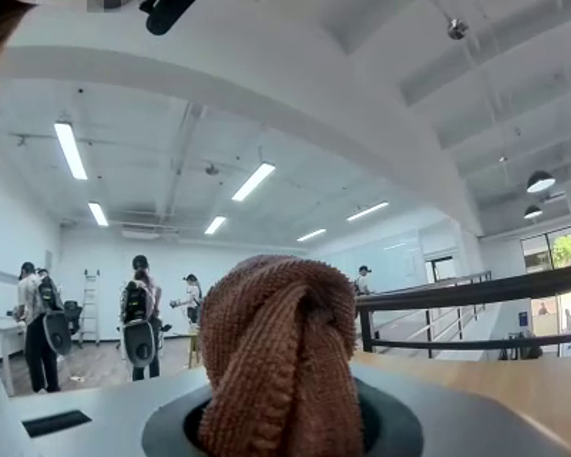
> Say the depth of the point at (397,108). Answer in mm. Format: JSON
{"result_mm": 2736}
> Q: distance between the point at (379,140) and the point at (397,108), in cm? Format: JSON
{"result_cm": 133.6}
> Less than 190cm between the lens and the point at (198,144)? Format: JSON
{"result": false}
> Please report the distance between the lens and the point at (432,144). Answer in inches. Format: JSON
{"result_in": 135.3}
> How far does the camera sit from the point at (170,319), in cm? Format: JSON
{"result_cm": 592.9}
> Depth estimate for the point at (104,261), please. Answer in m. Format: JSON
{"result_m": 5.273}
